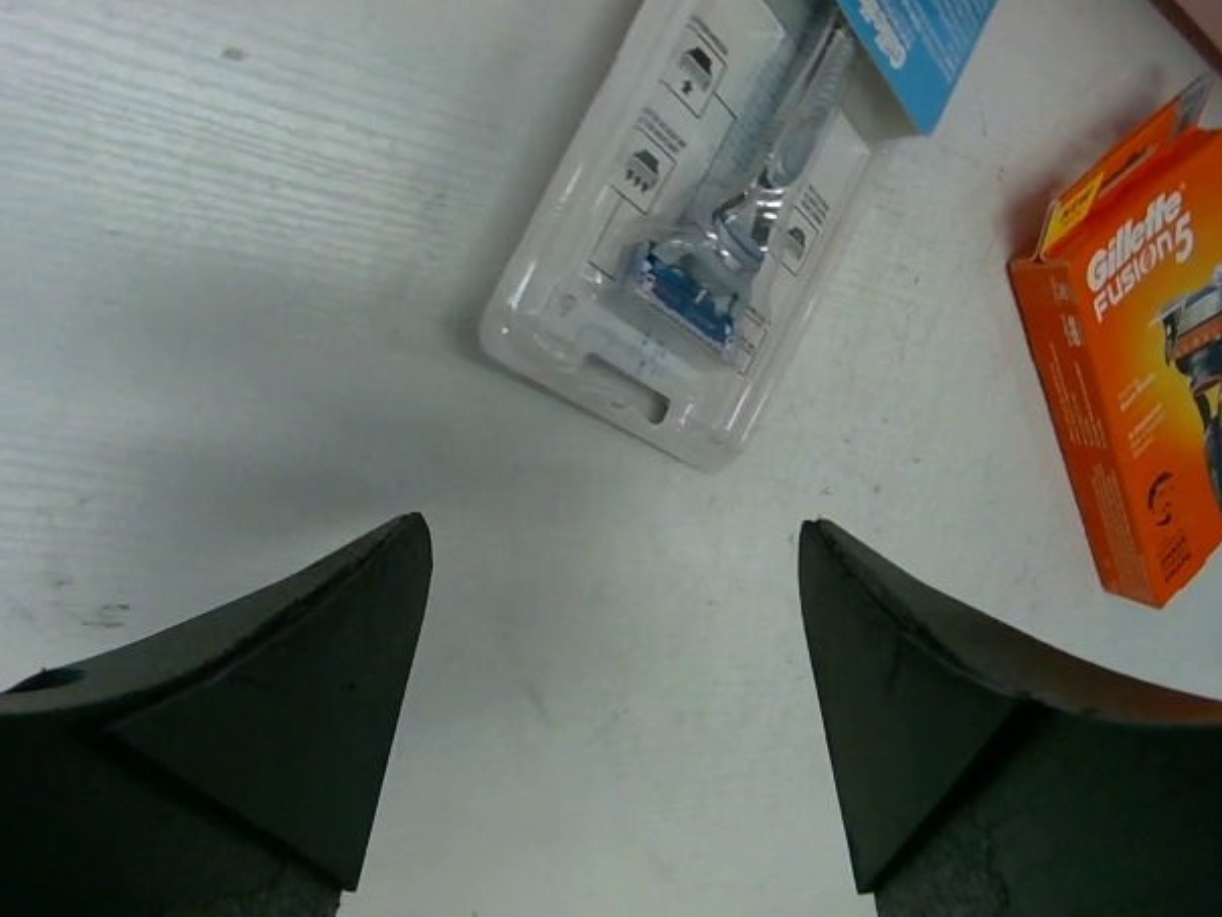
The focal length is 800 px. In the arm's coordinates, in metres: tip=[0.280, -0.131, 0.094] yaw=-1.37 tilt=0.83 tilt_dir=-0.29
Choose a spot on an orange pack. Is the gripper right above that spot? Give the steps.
Orange pack: pixel (1136, 284)
Spot straight below the gripper: (493, 455)
Gap right in the image ≈ 0.240 m
Gap up in the image ≈ 0.050 m
Image right, in the arm's axes = (cos(yaw), sin(yaw)) = (cos(-1.37), sin(-1.37)) = (0.199, -0.980)
Image up, in the arm's axes = (-sin(yaw), cos(yaw)) = (0.980, 0.199)
Move = gap right × image right + gap up × image up = 0.240 × (0.199, -0.980) + 0.050 × (0.980, 0.199) = (0.097, -0.225) m
Target = tip + move = (0.280, -0.131) + (0.097, -0.225) = (0.377, -0.356) m
Distance to move = √(0.097² + (-0.225)²) = 0.245 m
Lined up (within 0.02 m)? 0.245 ≥ 0.02, so no
